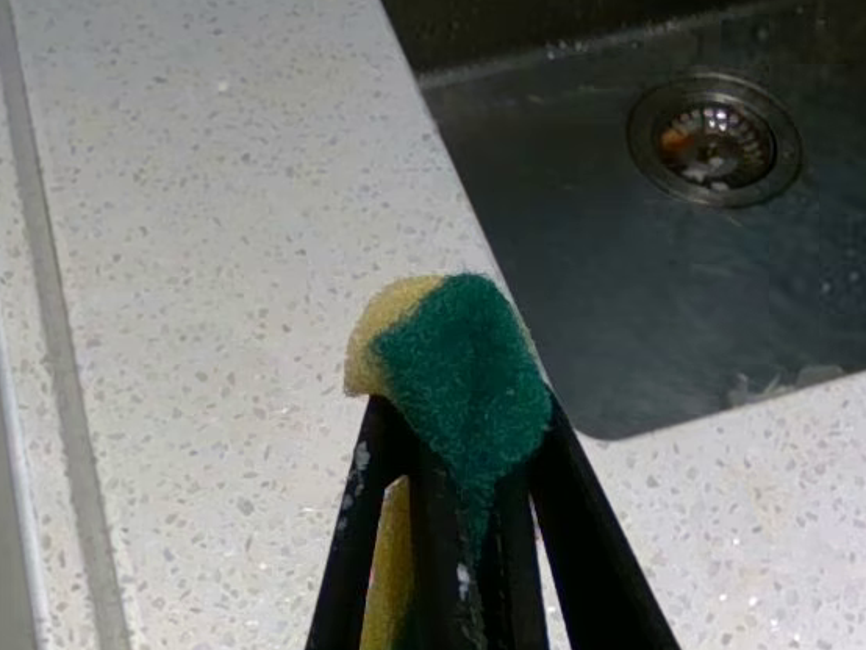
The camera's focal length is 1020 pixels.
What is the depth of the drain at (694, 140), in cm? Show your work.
True size ≈ 12.0 cm
Edges: (629, 140), (799, 140)
Size in pixels = 799 - 629 = 170 px
Depth = focal length * true size / size in pixels = 1020 * 12.0 / 170 = 72.0 cm
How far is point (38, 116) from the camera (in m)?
0.411
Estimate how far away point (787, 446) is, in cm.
34.7
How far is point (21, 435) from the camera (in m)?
0.303
